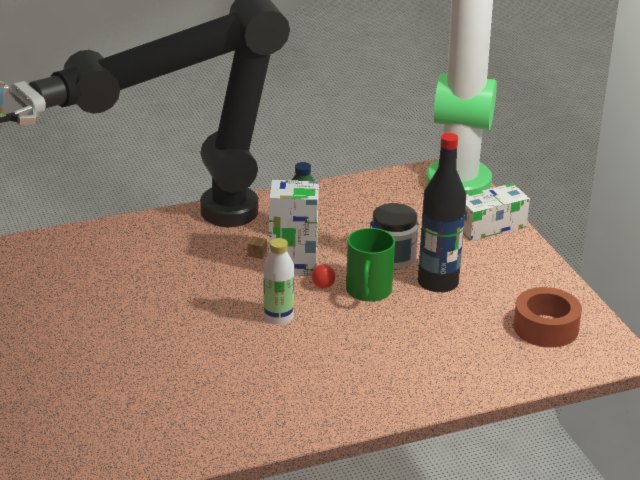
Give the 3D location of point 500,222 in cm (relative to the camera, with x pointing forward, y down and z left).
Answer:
(284.6, -3.4, -34.7)

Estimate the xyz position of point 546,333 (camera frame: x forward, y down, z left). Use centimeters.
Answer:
(254.0, 16.0, -38.9)

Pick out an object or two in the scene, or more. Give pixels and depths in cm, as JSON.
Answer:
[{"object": "mug", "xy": [370, 264], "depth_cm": 261.7}, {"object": "box", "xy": [495, 212], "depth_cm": 282.6}]

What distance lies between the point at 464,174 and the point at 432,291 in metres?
0.35

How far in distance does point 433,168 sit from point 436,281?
39.2 cm

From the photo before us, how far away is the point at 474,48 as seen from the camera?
2.78 metres

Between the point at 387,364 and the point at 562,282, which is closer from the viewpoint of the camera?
the point at 387,364

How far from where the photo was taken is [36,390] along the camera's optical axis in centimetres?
242.4

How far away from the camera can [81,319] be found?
2.59m

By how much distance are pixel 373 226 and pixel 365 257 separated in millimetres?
128

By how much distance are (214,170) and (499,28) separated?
309.9 cm

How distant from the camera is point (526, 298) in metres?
2.60

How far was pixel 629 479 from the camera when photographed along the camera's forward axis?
340.5 cm

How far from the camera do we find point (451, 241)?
103.67 inches

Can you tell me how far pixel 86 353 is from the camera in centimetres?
251.2

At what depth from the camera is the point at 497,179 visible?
185.33 inches

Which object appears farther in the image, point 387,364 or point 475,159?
point 475,159

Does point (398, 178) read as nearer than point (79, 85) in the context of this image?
No
